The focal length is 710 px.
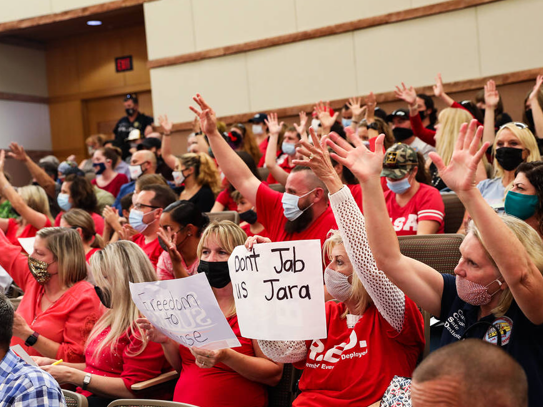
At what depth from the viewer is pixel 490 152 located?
5.50 meters

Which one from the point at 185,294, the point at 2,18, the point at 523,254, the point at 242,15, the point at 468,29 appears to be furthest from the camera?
the point at 2,18

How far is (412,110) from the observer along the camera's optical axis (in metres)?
6.27

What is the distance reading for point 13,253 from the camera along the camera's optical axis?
4.29 metres

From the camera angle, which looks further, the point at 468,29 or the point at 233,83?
the point at 233,83

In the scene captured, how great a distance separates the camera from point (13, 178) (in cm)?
1223

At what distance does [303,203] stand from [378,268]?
4.52ft

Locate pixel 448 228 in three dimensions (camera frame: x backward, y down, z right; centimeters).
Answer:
(-487, 17, 121)

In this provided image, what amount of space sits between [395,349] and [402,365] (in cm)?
6

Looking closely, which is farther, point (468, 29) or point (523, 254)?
point (468, 29)

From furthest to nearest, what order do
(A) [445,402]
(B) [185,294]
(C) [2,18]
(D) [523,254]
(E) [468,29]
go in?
(C) [2,18]
(E) [468,29]
(B) [185,294]
(D) [523,254]
(A) [445,402]

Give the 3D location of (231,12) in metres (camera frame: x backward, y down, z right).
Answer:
(-9.17, -2.45, -0.51)

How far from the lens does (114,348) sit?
3.28m

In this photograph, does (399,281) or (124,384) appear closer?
(399,281)

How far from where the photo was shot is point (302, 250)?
101 inches

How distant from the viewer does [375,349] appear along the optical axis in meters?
2.56

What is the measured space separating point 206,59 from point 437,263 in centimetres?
642

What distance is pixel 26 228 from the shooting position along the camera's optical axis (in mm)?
5998

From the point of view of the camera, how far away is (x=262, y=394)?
9.89 ft

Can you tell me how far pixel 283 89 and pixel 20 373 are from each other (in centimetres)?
690

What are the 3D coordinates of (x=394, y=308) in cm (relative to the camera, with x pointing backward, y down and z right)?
(-250, 37, 43)

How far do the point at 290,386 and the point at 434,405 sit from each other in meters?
1.60

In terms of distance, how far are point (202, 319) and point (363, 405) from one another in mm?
696
